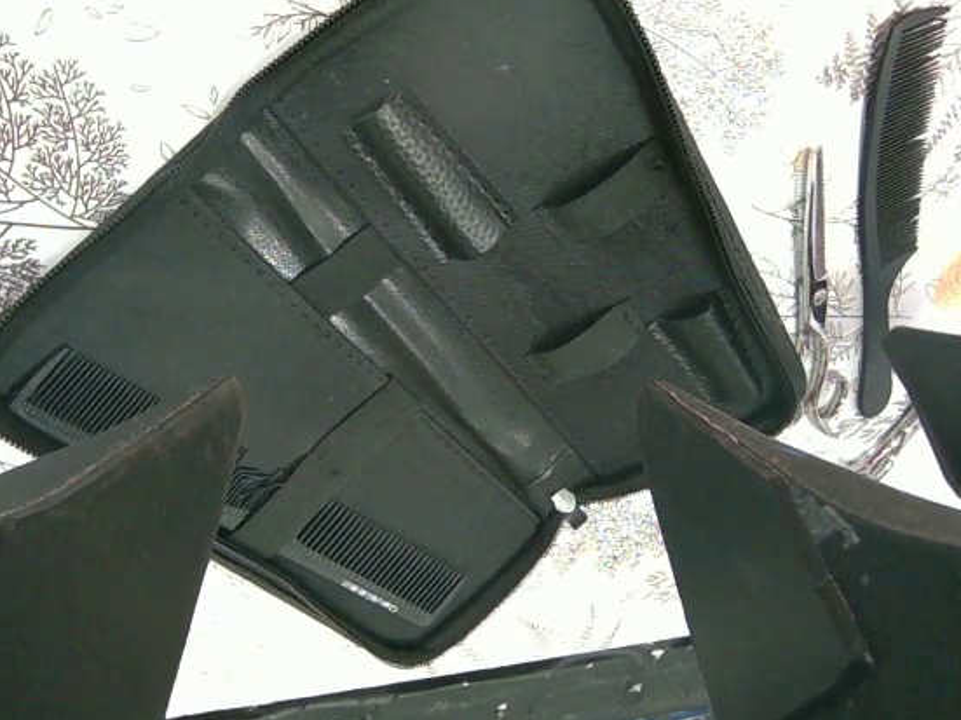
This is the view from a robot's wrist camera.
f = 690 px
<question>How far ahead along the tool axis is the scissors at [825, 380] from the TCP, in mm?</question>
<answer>Close to 109 mm.</answer>
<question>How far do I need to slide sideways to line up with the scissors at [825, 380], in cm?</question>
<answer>About 19.0 cm right, I think.</answer>
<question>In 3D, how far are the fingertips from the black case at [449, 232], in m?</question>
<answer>I'd put it at 0.071 m.</answer>
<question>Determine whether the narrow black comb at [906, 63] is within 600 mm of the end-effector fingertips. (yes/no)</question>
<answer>Yes</answer>
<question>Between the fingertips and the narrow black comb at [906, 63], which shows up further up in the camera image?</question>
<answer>In the camera image, the narrow black comb at [906, 63] appears further up.</answer>
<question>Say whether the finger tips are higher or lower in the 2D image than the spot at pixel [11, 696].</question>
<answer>In the 2D image, the finger tips appear higher than the spot at pixel [11, 696].</answer>
